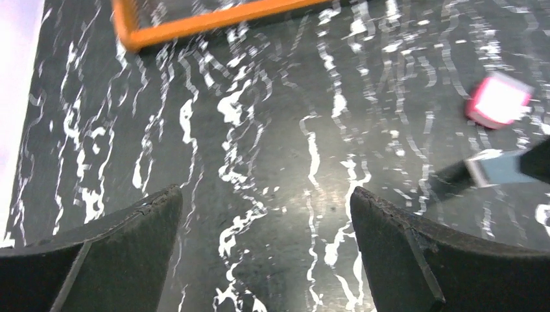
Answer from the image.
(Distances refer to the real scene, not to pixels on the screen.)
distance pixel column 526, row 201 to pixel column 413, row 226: 287 millimeters
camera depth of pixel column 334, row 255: 279 millimeters
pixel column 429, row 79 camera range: 321 millimeters
